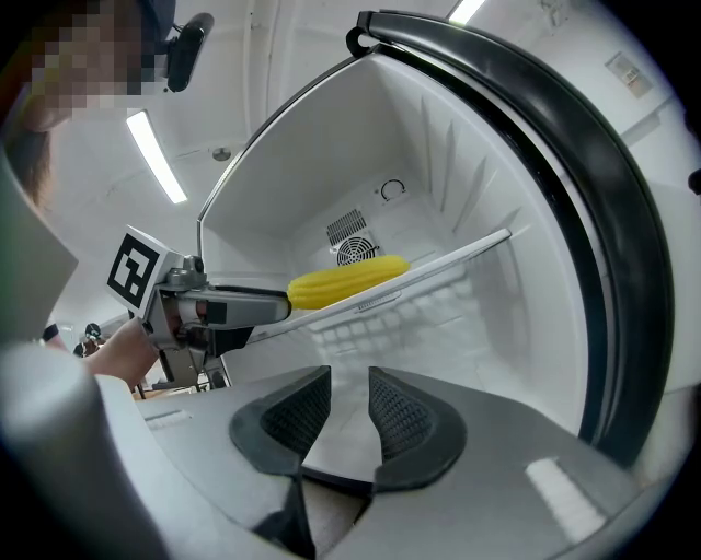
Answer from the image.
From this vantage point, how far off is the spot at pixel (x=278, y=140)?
around 173 millimeters

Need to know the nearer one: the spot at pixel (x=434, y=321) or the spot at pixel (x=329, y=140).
the spot at pixel (x=329, y=140)

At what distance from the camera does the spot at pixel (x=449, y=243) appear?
around 242 millimeters

